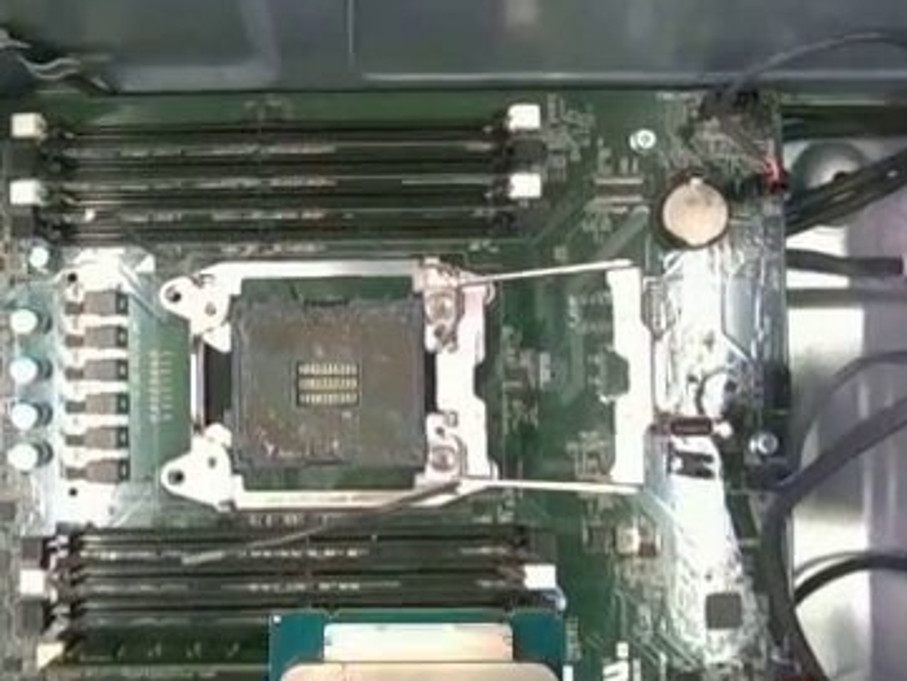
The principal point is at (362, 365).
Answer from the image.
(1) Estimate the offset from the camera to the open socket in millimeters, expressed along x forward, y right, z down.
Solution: (306, -6, 5)
